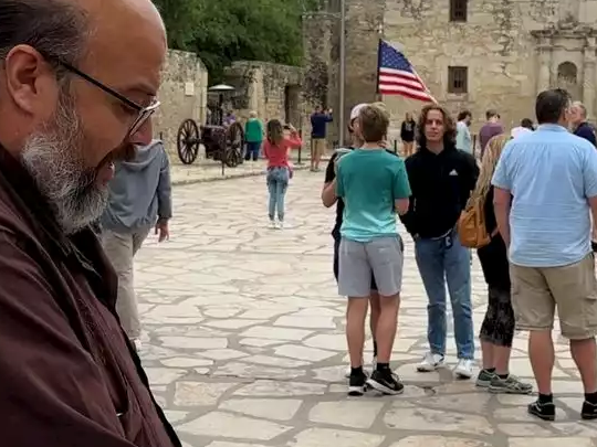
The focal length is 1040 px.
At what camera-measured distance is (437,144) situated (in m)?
6.59

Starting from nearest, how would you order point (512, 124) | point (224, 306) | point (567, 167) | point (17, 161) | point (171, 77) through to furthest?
point (17, 161) → point (567, 167) → point (224, 306) → point (171, 77) → point (512, 124)

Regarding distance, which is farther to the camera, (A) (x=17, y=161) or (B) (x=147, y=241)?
(B) (x=147, y=241)

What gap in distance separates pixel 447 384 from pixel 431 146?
1.52 metres

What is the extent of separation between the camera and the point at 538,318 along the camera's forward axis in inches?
222

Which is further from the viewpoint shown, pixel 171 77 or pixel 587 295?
pixel 171 77

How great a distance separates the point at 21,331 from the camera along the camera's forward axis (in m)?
1.23

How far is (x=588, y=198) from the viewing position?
18.1 feet

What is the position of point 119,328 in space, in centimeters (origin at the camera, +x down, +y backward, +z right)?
(17, -173, -29)

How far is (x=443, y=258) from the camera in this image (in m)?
6.63

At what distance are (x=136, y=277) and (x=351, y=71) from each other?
30.4m

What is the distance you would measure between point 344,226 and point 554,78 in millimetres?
28449

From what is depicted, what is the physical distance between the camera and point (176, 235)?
45.0 feet

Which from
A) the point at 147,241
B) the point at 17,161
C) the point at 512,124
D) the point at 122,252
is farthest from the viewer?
the point at 512,124

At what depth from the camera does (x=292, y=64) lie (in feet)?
149

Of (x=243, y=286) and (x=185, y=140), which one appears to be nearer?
(x=243, y=286)

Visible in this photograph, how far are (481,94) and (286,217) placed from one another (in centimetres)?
1961

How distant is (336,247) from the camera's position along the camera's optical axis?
6655 millimetres

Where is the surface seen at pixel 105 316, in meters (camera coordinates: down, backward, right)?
(0.14, -1.63, -0.29)

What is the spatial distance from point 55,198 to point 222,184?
20.9 metres

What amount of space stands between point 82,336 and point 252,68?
32.8 m

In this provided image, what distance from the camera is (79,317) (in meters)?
1.39

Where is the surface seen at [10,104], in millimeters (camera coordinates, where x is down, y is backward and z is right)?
(-168, -1504, -401)
